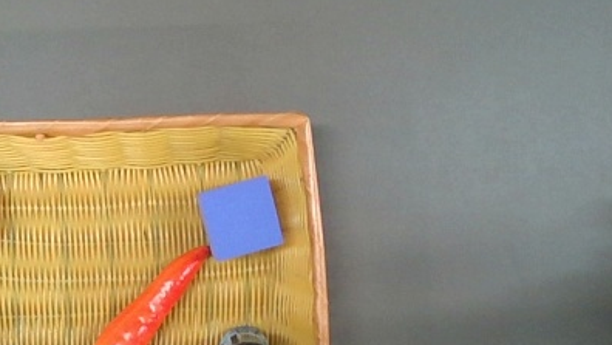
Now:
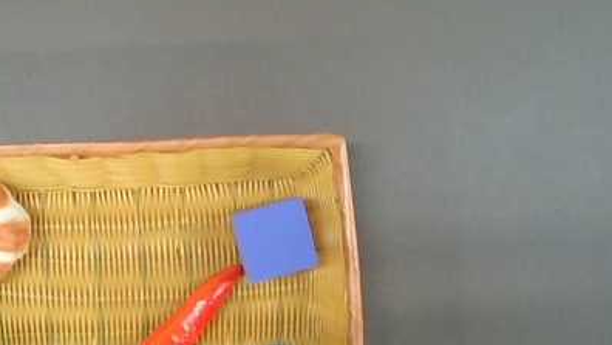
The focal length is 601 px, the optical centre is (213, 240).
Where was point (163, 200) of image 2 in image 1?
[130, 181]
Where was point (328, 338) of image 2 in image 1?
[294, 318]
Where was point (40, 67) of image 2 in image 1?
[7, 47]
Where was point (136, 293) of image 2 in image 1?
[103, 274]
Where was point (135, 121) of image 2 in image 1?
[102, 102]
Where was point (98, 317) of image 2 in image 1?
[65, 299]
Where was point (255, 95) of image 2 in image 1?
[222, 77]
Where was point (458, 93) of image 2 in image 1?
[421, 77]
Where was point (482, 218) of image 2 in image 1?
[446, 200]
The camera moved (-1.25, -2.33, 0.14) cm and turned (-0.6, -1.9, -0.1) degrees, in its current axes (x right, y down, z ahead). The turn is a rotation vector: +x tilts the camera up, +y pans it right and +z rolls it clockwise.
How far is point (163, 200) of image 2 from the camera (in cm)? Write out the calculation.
In image 1: (130, 181)
Lens distortion: small
With the camera's turn undone = (130, 181) rotated by (0.6, 1.9, 0.1) degrees = (150, 175)
Parallax in y = 175 - 200 = -25 px
Pixels from centre = 175 - 240 = -65 px
Depth = (focal length * move down - pixels from centre * move ahead) / parallax = (601 * (-2.33) - (-65) * 0.14) / (-25) = (-1400.33 - (-9.1)) / (-25) = -1391.23 / (-25) = 55.6 cm
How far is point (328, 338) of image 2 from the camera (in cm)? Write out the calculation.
In image 1: (294, 318)
Lens distortion: small
With the camera's turn undone = (294, 318) rotated by (0.6, 1.9, 0.1) degrees = (314, 312)
Parallax in y = 312 - 338 = -26 px
Pixels from centre = 312 - 240 = 72 px
Depth = (focal length * move down - pixels from centre * move ahead) / parallax = (601 * (-2.33) - 72 * 0.14) / (-26) = (-1400.33 - 10.08) / (-26) = -1410.41 / (-26) = 54.2 cm
